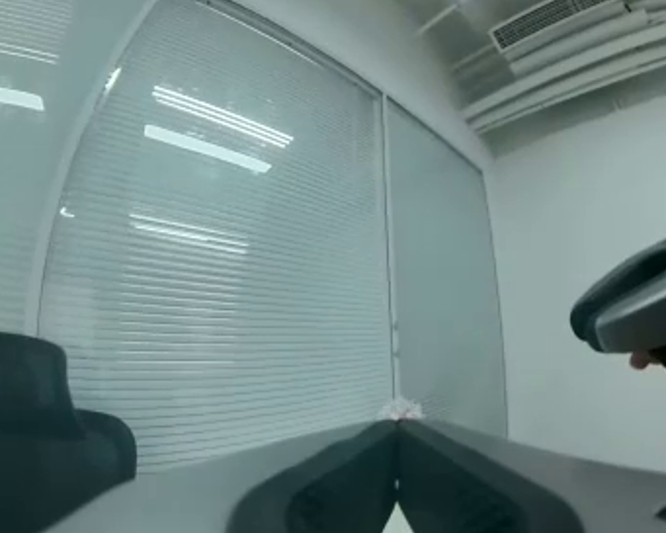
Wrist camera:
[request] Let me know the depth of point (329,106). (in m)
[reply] About 1.145 m
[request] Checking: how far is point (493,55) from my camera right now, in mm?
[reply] About 1803 mm
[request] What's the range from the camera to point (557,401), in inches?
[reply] About 55.0 in
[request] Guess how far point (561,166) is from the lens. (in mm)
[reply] About 1643 mm
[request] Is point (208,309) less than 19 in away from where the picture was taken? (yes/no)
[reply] No
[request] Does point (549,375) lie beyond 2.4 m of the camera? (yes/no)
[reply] No
